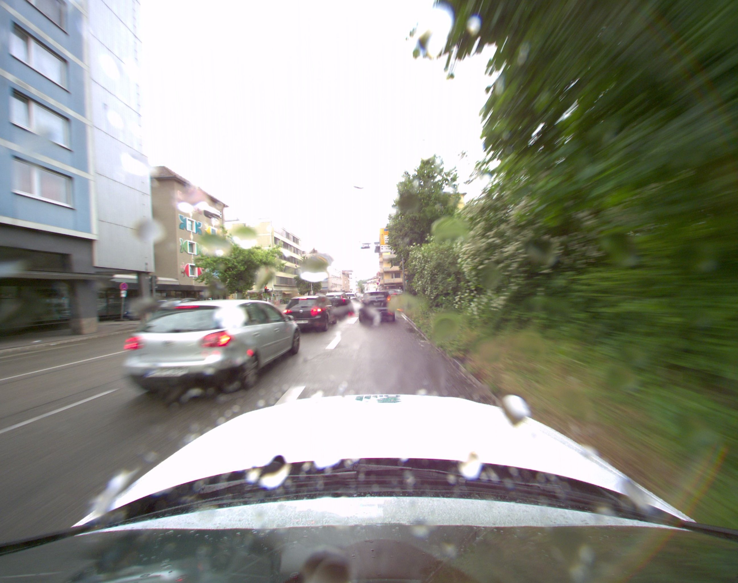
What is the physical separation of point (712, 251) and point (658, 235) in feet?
1.14

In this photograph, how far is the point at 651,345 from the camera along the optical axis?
2343 millimetres

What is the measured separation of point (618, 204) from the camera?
1910 millimetres

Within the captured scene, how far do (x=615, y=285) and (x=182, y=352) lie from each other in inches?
217

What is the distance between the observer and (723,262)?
201 cm

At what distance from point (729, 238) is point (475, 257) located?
4463 mm

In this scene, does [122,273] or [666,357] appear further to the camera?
[122,273]

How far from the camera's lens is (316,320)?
1065 cm

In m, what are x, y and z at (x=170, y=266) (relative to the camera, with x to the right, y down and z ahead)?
(-23.15, -2.58, 31.35)

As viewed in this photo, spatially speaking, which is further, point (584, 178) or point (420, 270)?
point (420, 270)

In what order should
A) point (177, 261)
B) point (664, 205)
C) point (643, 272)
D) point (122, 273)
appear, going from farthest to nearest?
point (177, 261)
point (122, 273)
point (643, 272)
point (664, 205)

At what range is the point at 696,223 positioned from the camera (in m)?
2.14

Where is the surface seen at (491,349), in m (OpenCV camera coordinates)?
(1.97, 0.98, 4.62)

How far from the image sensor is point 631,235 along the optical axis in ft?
7.74

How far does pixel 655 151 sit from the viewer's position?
152 centimetres

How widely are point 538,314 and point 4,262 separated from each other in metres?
23.1

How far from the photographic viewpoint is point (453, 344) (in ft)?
21.1

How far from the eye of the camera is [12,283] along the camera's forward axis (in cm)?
1365

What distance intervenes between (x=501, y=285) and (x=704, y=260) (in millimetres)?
3279

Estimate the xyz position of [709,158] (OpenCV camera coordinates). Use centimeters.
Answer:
(163, -63, 134)

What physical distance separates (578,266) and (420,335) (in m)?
6.57

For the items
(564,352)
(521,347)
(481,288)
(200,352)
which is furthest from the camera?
(481,288)

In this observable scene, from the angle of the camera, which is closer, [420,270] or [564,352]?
[564,352]
